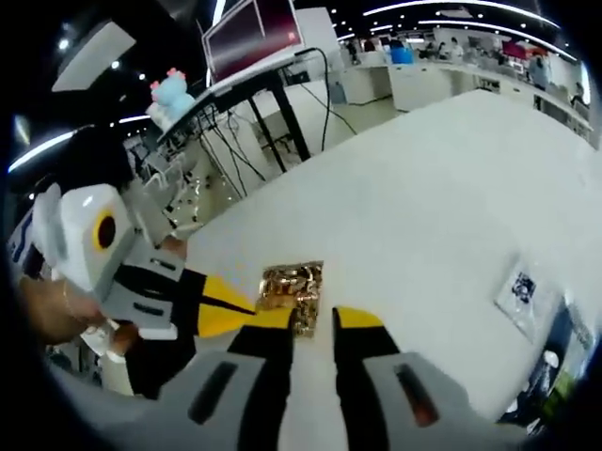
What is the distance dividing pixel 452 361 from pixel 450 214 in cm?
13.6

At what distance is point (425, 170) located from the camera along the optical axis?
0.22 m

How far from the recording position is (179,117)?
0.811 feet

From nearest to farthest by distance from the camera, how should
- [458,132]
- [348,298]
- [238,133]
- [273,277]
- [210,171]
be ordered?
[348,298] → [273,277] → [458,132] → [238,133] → [210,171]

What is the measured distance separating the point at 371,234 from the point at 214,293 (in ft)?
0.49

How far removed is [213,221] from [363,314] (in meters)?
0.27

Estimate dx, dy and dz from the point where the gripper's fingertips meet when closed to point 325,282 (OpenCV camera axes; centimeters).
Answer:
(0.1, -0.4, 3.2)

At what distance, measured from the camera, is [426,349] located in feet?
0.31

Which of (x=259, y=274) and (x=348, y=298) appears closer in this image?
(x=348, y=298)

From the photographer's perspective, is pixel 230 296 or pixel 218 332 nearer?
pixel 218 332

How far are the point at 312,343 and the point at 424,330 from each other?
0.266 ft

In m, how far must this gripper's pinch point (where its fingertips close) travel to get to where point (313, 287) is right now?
0.03

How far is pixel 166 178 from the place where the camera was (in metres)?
1.84

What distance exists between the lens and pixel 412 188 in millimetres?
203

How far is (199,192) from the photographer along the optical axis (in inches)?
99.17

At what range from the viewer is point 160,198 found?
4.893 feet

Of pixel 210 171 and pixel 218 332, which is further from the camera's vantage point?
pixel 210 171

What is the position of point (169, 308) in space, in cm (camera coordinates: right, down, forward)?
(-10.6, 6.6, 10.9)

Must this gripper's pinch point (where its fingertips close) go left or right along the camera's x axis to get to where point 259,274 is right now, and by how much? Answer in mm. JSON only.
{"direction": "left", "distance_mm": 63}

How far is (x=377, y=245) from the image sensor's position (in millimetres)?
168

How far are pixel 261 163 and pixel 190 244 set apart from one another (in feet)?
5.04

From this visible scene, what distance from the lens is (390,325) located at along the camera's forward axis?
116mm

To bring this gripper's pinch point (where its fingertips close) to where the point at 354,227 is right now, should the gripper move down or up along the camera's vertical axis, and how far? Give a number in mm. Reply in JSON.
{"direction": "up", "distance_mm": 49}

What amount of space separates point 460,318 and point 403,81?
292.6 centimetres

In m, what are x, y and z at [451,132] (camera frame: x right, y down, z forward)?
(0.256, -0.161, 0.266)

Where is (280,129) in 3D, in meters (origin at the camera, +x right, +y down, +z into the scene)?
(-0.314, -0.954, 1.873)

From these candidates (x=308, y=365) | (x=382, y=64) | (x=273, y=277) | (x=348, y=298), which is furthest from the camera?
(x=382, y=64)
